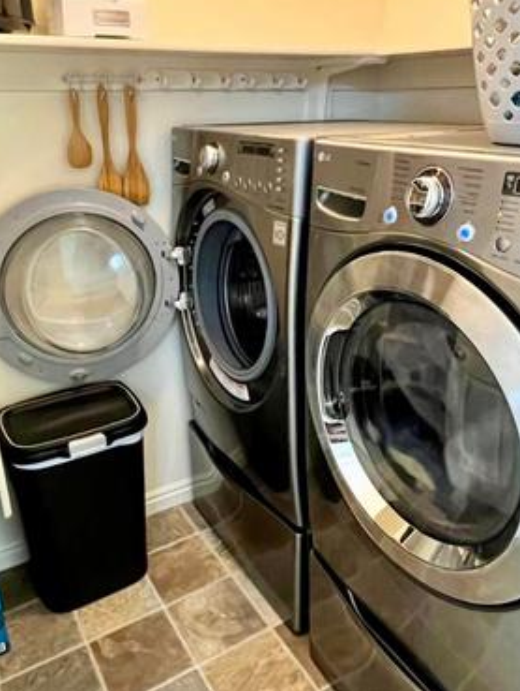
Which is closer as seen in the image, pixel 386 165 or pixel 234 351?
pixel 386 165

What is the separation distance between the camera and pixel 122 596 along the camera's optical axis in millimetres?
1886

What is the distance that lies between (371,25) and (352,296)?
1.29 meters

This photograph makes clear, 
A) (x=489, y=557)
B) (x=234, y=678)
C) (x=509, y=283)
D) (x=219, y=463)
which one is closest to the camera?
(x=509, y=283)

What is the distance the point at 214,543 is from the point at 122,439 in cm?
61

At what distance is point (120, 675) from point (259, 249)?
45.7 inches

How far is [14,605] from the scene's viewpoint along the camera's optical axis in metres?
1.87

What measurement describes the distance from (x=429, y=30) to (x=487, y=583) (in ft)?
5.04

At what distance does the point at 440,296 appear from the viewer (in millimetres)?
896

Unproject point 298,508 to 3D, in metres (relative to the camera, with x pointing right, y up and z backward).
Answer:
(0.10, -0.39, -1.51)

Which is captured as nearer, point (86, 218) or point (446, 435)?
point (446, 435)

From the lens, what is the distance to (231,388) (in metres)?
1.68

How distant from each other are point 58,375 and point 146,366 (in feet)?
0.95

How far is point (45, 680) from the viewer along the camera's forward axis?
5.35 ft

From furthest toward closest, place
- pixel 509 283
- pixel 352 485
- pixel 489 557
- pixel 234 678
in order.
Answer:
pixel 234 678, pixel 352 485, pixel 489 557, pixel 509 283

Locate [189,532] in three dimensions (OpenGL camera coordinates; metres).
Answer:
(-0.24, -0.64, -2.14)

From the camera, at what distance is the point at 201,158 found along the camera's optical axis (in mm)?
1539

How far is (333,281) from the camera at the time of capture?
3.72 feet

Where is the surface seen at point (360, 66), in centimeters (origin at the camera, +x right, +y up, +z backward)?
(33, 93, -195)

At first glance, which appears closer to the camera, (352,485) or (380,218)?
(380,218)

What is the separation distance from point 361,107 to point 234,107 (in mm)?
481

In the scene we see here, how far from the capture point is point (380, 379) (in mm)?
1190

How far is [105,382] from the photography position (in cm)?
191
